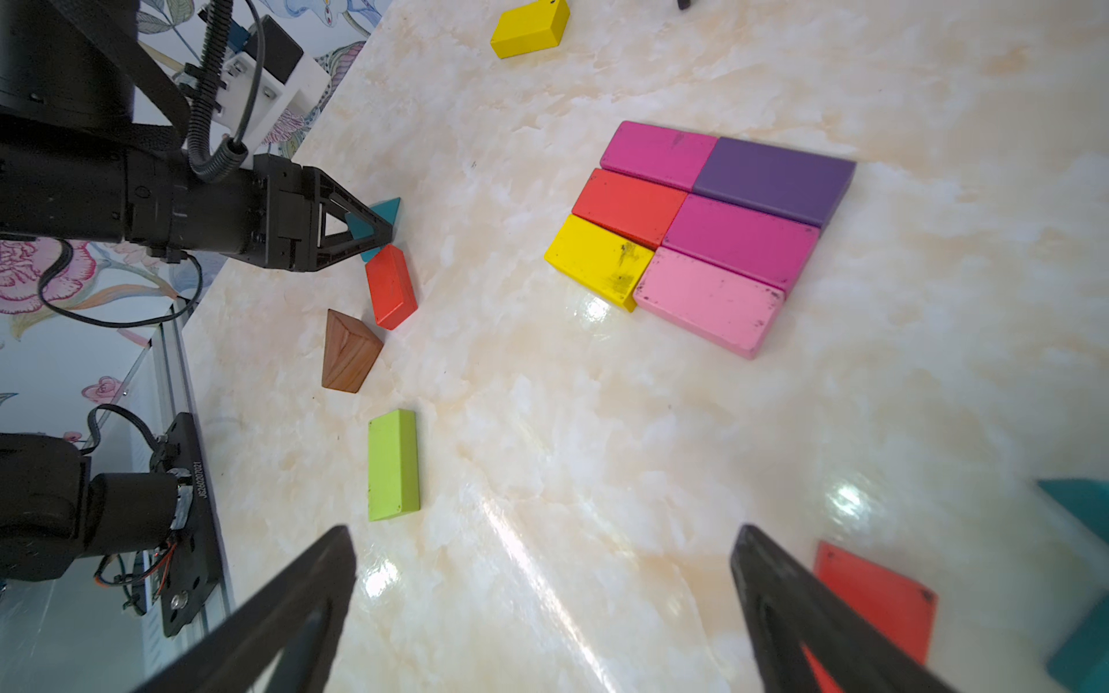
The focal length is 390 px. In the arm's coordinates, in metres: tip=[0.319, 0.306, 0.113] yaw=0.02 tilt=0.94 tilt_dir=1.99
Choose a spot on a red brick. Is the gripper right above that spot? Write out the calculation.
Red brick: at (871, 599)
Where the gripper would land: (646, 528)
Error right in the image ~ 0.076 m
Error up in the image ~ -0.017 m
Image right, in the arm's axes = (cos(yaw), sin(yaw)) = (cos(0.02), sin(0.02)) = (1.000, 0.020)
Image up, in the arm's axes = (-sin(yaw), cos(yaw)) = (-0.020, 1.000)
Move = error right * image right + error up * image up = 0.076 * (1.000, 0.020) + (-0.017) * (-0.020, 1.000) = (0.076, -0.015) m
Goal = tip + move = (0.319, 0.306) + (0.076, -0.015) = (0.395, 0.291) m
Length of the move = sqrt(0.076**2 + (-0.015)**2) = 0.077 m
Lined up (within 0.02 m)? 0.077 >= 0.02, so no
